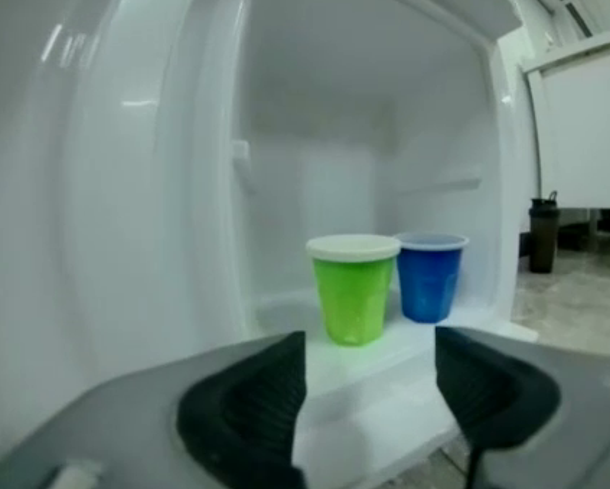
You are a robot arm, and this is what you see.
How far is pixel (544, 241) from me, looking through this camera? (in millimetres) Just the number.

367

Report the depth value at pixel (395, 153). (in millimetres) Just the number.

283

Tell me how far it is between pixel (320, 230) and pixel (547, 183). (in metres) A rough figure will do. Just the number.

0.90

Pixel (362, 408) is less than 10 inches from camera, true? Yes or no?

Yes.

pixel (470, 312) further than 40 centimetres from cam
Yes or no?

No.

